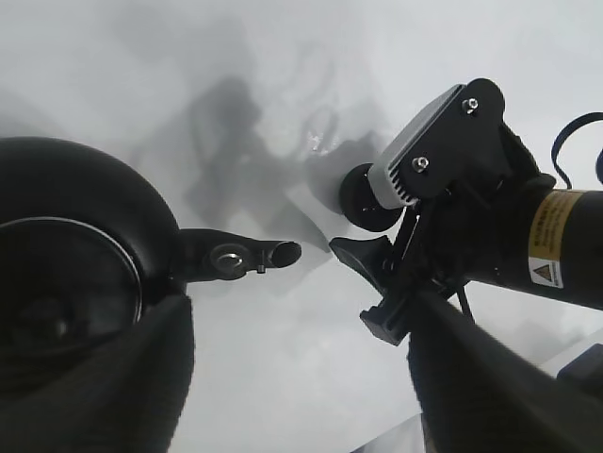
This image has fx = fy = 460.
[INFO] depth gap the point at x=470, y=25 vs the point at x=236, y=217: 4 inches
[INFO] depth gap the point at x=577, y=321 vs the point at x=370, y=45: 7 inches
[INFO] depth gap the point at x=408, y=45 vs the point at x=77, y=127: 4 inches
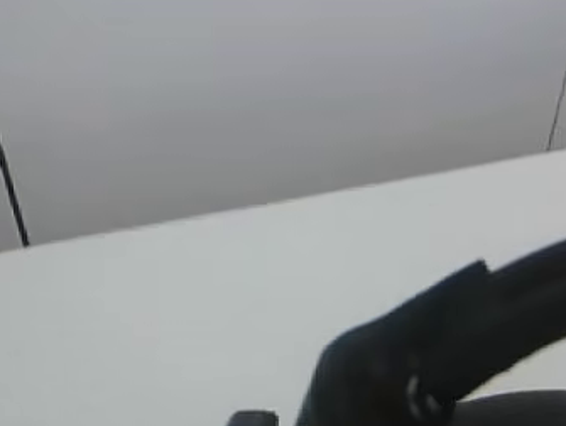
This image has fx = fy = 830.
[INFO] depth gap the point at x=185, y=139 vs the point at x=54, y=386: 5 inches
